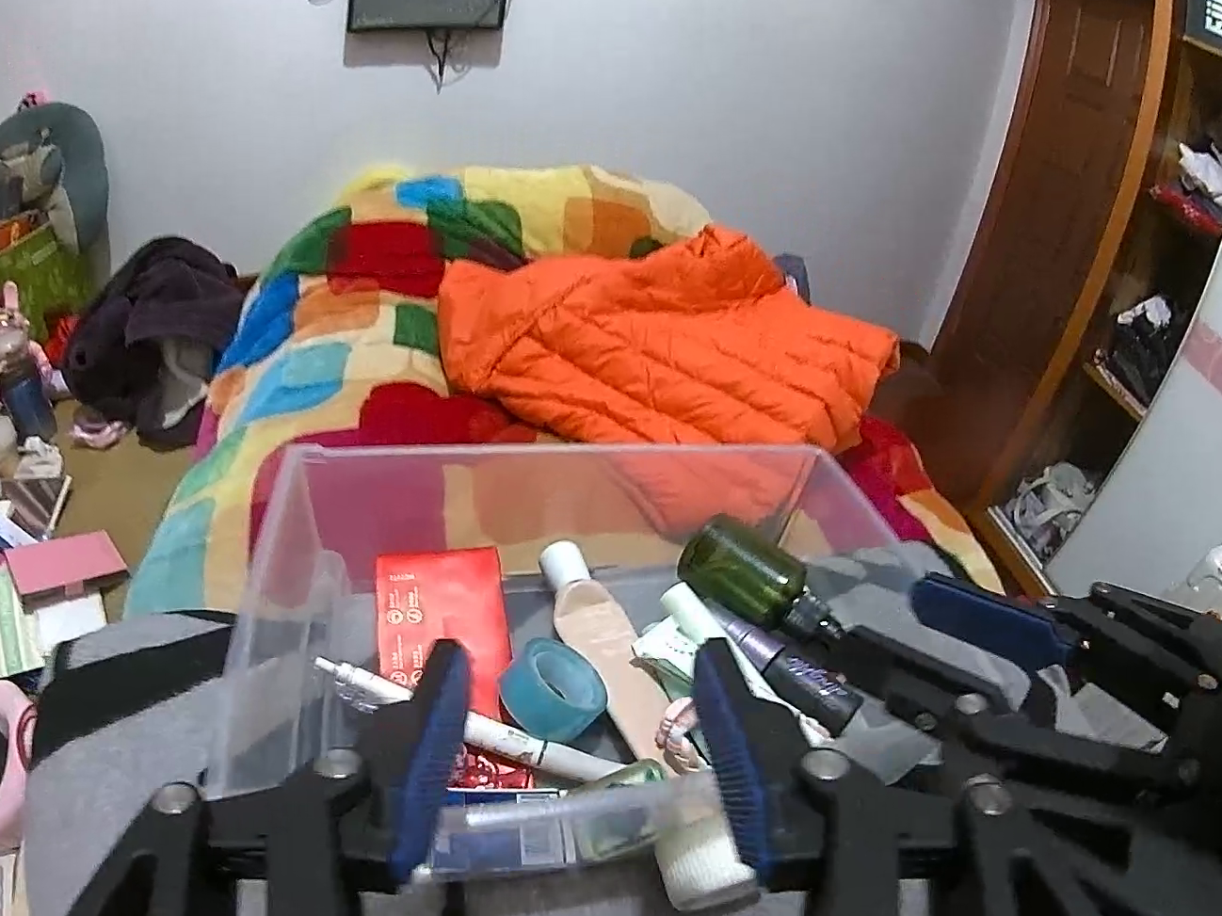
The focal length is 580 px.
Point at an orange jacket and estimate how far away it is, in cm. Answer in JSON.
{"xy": [660, 352], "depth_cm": 53.4}
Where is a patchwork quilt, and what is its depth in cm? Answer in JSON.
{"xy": [359, 352], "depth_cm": 58.1}
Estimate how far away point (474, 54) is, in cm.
117.1
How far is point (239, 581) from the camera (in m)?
0.35
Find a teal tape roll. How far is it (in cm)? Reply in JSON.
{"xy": [552, 686], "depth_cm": 21.3}
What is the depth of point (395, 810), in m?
0.07
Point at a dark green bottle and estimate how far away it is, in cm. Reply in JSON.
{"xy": [749, 569], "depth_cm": 25.9}
